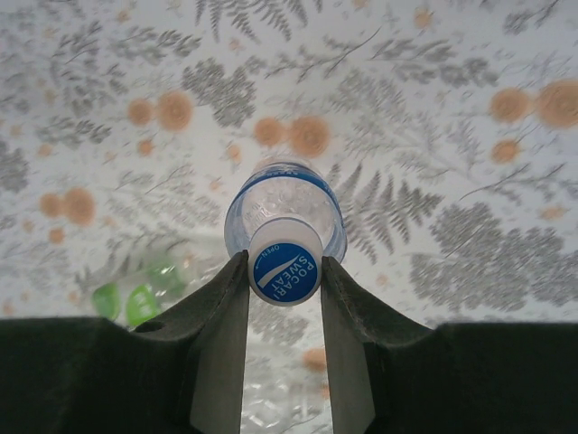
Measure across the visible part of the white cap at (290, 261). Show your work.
Actual span ≈ 2.8 cm
Endpoints: (248, 261), (321, 261)
Span in pixels = 321 - 248 = 73 px
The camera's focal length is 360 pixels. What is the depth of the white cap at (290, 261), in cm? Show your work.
Distance = focal length × actual span / span in pixels = 360 × 2.8 / 73 = 13.8 cm
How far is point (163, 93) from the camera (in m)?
0.373
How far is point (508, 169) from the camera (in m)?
0.310
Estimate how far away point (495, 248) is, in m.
0.324
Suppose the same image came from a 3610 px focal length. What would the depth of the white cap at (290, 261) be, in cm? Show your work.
Distance = focal length × actual span / span in pixels = 3610 × 2.8 / 73 = 138.5 cm
